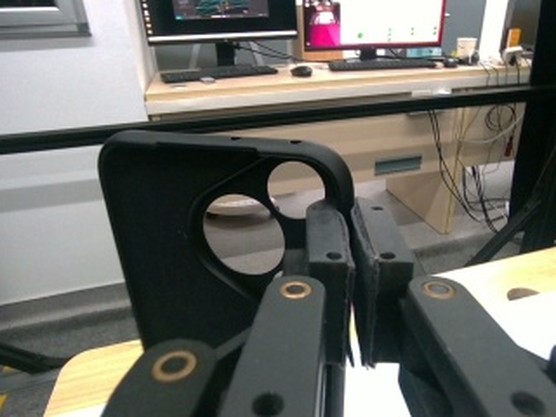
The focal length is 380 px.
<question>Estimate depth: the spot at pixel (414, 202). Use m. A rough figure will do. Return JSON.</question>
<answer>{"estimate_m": 1.93}</answer>
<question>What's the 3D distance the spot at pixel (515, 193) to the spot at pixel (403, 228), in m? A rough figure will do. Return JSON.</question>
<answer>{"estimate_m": 0.54}</answer>
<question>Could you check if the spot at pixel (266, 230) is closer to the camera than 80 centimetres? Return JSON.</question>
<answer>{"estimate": false}</answer>
